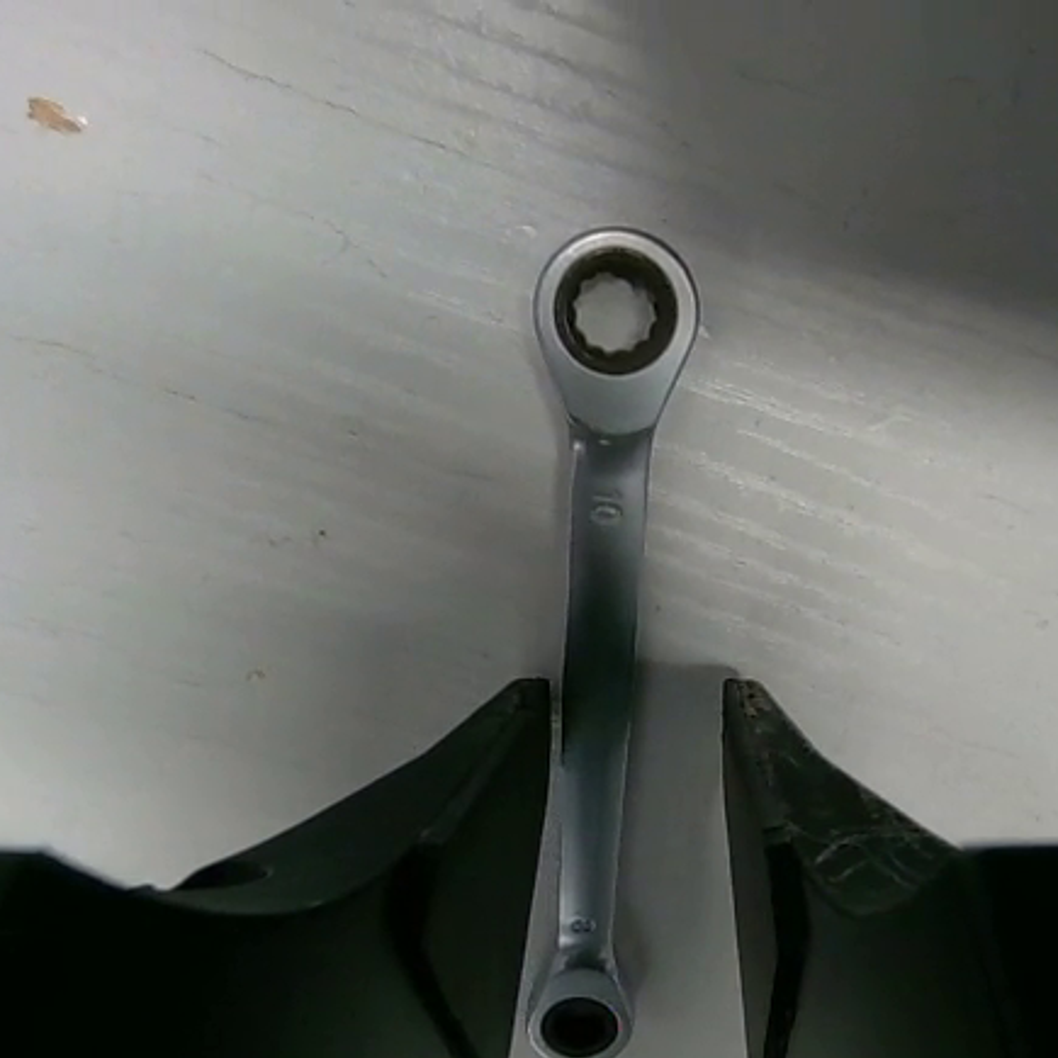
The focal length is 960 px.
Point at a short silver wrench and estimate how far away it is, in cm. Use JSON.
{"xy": [601, 572], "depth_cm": 14.4}
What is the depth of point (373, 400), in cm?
13.6
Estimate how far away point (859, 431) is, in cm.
14.2
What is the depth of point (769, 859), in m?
0.091
